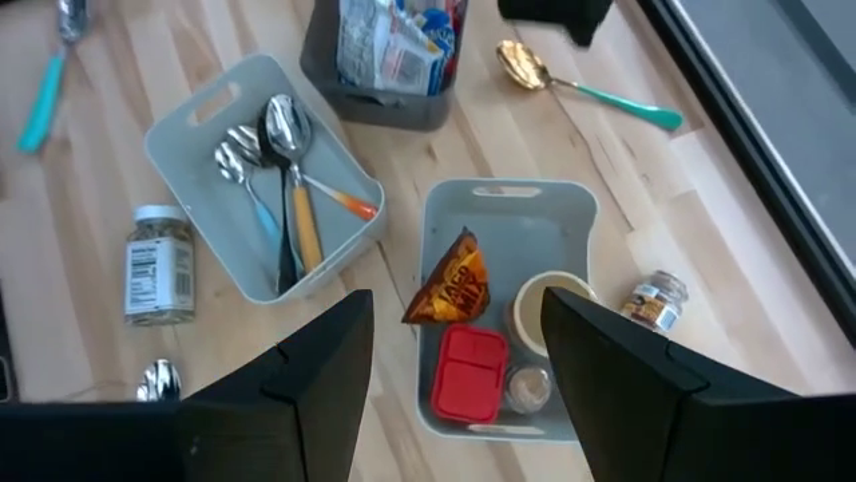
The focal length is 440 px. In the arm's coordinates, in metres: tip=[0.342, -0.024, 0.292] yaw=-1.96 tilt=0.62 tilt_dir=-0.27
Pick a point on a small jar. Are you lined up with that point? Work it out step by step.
Small jar: pixel (657, 300)
Going straight down, the gripper lands at: (465, 340)
Offset right in the picture ≈ 0.162 m
Offset up in the picture ≈ 0.033 m
Picture right, in the arm's axes = (cos(yaw), sin(yaw)) = (cos(-1.96), sin(-1.96)) = (-0.379, -0.925)
Picture up, in the arm's axes = (-sin(yaw), cos(yaw)) = (0.925, -0.379)
Move = offset right · picture right + offset up · picture up = 0.162 · (-0.379, -0.925) + 0.033 · (0.925, -0.379) = (-0.031, -0.162) m
Target = tip + move = (0.342, -0.024) + (-0.031, -0.162) = (0.311, -0.186) m
Length of the move = √((-0.031)² + (-0.162)²) = 0.165 m
Lined up (within 0.02 m)? 0.165 ≥ 0.02, so no
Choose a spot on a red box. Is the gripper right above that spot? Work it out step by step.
Red box: pixel (470, 375)
Going straight down, the gripper lands at: (465, 340)
Offset right in the picture ≈ 0.003 m
Offset up in the picture ≈ -0.025 m
Picture right, in the arm's axes = (cos(yaw), sin(yaw)) = (cos(-1.96), sin(-1.96)) = (-0.379, -0.925)
Picture up, in the arm's axes = (-sin(yaw), cos(yaw)) = (0.925, -0.379)
Move = offset right · picture right + offset up · picture up = 0.003 · (-0.379, -0.925) + (-0.025) · (0.925, -0.379) = (-0.024, 0.007) m
Target = tip + move = (0.342, -0.024) + (-0.024, 0.007) = (0.318, -0.017) m
Length of the move = √((-0.024)² + 0.007²) = 0.025 m
Lined up (within 0.02 m)? 0.025 ≥ 0.02, so no
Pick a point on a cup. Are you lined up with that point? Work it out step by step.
Cup: pixel (528, 311)
Going straight down, the gripper lands at: (465, 340)
Offset right in the picture ≈ 0.043 m
Offset up in the picture ≈ 0.018 m
Picture right, in the arm's axes = (cos(yaw), sin(yaw)) = (cos(-1.96), sin(-1.96)) = (-0.379, -0.925)
Picture up, in the arm's axes = (-sin(yaw), cos(yaw)) = (0.925, -0.379)
Move = offset right · picture right + offset up · picture up = 0.043 · (-0.379, -0.925) + 0.018 · (0.925, -0.379) = (0.000, -0.047) m
Target = tip + move = (0.342, -0.024) + (0.000, -0.047) = (0.342, -0.071) m
Length of the move = √(0.000² + (-0.047)²) = 0.047 m
Lined up (within 0.02 m)? 0.047 ≥ 0.02, so no
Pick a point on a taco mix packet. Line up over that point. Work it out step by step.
Taco mix packet: pixel (448, 284)
Going straight down, the gripper lands at: (465, 340)
Offset right in the picture ≈ -0.012 m
Offset up in the picture ≈ 0.042 m
Picture right, in the arm's axes = (cos(yaw), sin(yaw)) = (cos(-1.96), sin(-1.96)) = (-0.379, -0.925)
Picture up, in the arm's axes = (-sin(yaw), cos(yaw)) = (0.925, -0.379)
Move = offset right · picture right + offset up · picture up = -0.012 · (-0.379, -0.925) + 0.042 · (0.925, -0.379) = (0.043, -0.005) m
Target = tip + move = (0.342, -0.024) + (0.043, -0.005) = (0.385, -0.029) m
Length of the move = √(0.043² + (-0.005)²) = 0.043 m
Lined up already (within 0.02 m)? 0.043 ≥ 0.02, so no
